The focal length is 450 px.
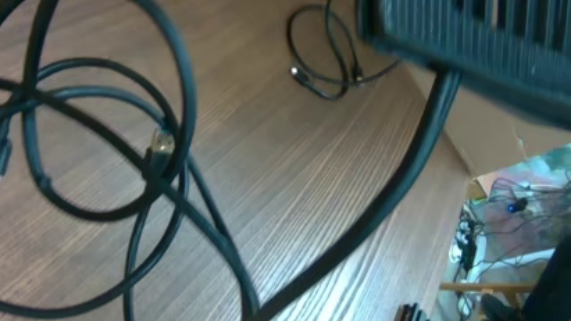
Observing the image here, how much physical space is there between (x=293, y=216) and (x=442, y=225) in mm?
342

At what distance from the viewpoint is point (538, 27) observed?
0.095m

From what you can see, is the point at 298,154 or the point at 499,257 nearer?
the point at 298,154

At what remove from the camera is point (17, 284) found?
1.021 ft

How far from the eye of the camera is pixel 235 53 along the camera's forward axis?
534 millimetres

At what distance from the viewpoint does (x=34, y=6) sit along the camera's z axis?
0.391 m

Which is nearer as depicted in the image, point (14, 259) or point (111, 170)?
point (14, 259)

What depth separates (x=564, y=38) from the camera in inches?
3.75

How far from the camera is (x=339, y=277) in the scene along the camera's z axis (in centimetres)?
52.6

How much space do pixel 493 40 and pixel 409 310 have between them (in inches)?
21.71

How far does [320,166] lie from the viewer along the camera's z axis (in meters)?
0.571

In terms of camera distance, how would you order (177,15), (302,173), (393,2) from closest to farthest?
(393,2) → (177,15) → (302,173)

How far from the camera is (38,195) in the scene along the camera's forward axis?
0.341 metres

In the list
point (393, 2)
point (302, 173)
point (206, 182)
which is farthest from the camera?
point (302, 173)

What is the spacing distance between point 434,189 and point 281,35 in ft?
1.203

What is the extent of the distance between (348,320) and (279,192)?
0.557 ft

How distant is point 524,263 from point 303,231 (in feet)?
6.972

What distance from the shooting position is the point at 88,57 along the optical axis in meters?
0.407

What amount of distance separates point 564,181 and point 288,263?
2.392 metres

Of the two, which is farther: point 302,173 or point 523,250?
point 523,250

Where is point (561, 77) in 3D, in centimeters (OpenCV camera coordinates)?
(6.0, -1.8, 9.5)

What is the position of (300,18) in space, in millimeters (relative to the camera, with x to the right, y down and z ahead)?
(22, -197, 648)

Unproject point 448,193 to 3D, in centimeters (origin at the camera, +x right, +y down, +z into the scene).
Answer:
(29.1, 6.0, 78.8)
